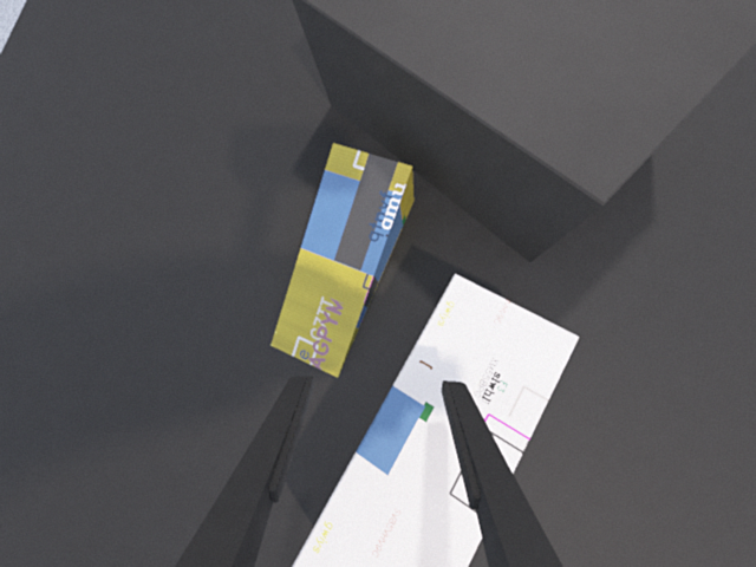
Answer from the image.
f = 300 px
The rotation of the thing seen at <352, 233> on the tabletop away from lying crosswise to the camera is 67 deg.
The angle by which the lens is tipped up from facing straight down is 15 deg.
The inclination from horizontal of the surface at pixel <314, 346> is 17 deg.
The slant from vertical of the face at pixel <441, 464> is 90 deg.
